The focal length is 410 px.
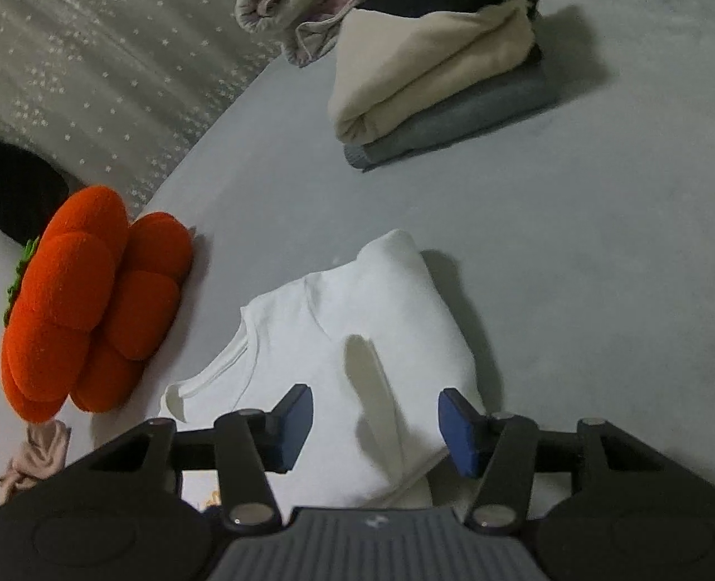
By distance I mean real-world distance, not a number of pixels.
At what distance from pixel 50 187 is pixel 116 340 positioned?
2.142 metres

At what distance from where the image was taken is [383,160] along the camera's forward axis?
0.365 m

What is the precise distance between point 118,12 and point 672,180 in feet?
7.955

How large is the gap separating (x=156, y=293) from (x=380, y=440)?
453 mm

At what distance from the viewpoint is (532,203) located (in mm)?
225

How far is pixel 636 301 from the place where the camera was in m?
0.155

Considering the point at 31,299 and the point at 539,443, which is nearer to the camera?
the point at 539,443

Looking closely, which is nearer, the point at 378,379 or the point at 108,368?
the point at 378,379

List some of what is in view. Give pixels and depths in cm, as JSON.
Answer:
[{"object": "folded sleeve", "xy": [387, 416], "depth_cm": 18.2}, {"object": "small beige cloth", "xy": [36, 455], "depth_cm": 68.0}, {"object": "orange pumpkin cushion", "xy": [86, 304], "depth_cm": 43.9}, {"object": "curtain", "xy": [81, 53], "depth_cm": 161.5}]

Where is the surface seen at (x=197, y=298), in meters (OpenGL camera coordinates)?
(-0.208, -0.009, -0.515)

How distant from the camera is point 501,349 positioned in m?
0.194

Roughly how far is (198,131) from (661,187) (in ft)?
7.723

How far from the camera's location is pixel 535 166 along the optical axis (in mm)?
237

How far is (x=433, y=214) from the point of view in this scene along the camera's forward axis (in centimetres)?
28.1

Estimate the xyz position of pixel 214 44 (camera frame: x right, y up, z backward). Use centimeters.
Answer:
(-76.4, 129.5, -182.7)

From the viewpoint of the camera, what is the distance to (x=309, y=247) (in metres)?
0.377

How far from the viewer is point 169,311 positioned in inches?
21.01

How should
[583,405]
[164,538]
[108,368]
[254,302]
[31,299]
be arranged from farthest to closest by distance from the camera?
[108,368]
[31,299]
[254,302]
[583,405]
[164,538]
